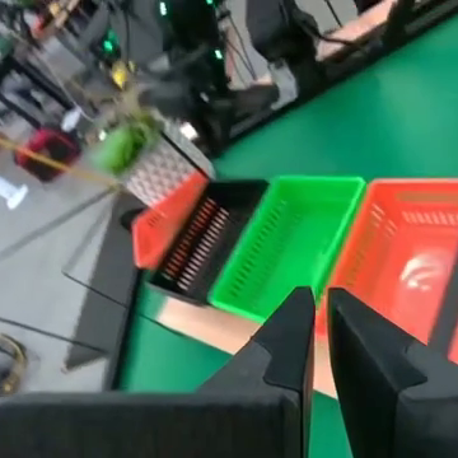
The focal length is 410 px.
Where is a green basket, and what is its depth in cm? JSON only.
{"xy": [286, 249], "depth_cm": 45.9}
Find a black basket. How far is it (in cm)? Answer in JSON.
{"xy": [204, 242], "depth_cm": 53.7}
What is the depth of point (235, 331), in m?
0.458
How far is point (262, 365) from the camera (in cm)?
6.4
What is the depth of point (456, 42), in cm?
59.6
